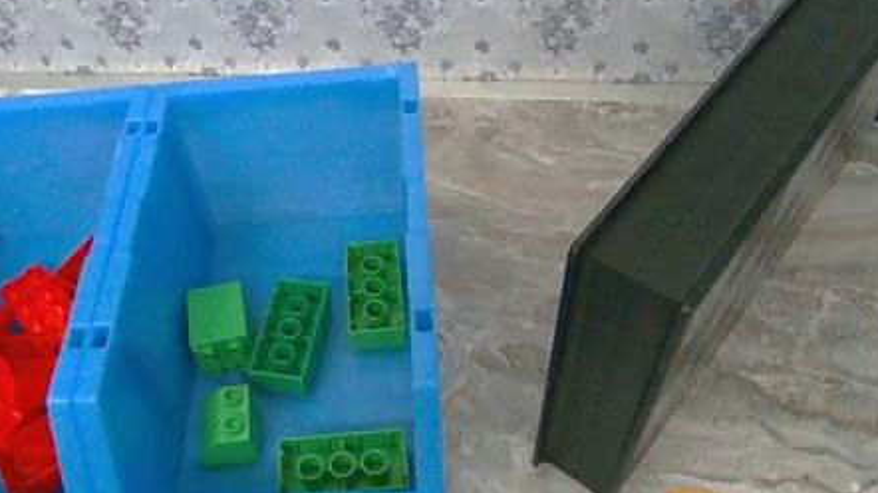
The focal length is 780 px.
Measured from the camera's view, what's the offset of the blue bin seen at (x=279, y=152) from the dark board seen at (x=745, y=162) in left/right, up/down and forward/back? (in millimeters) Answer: left by 185 millimetres / up by 25 millimetres / forward by 193 millimetres
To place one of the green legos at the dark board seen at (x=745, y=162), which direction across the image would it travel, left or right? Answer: right
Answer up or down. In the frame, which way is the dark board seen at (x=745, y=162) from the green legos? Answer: up
